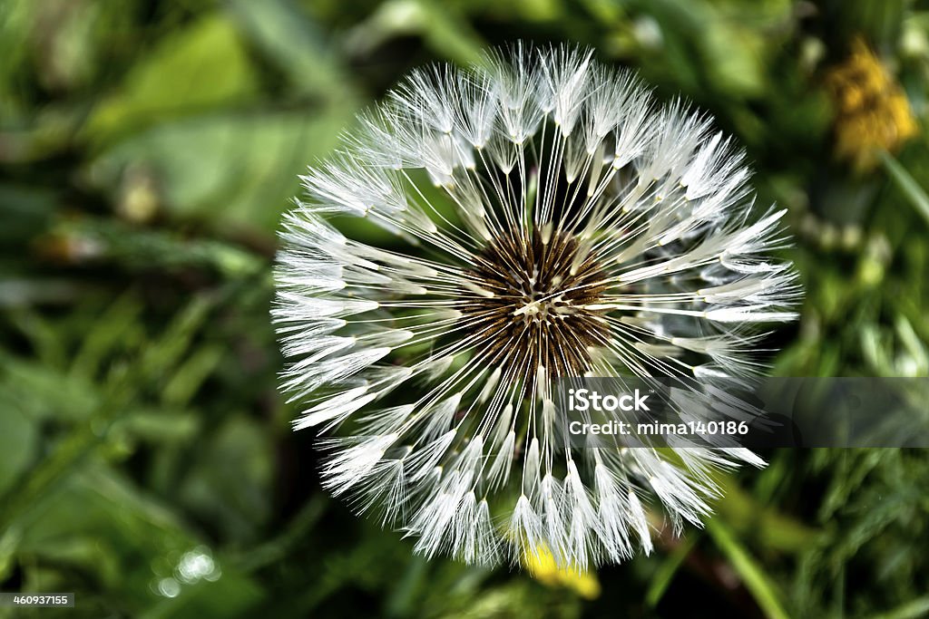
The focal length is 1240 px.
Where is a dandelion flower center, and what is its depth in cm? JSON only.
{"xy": [538, 302], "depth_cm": 10.9}
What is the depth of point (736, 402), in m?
0.108
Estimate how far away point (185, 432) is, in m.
0.163
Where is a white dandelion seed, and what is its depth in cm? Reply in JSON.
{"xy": [523, 302], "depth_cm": 10.9}
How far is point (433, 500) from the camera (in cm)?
10.7
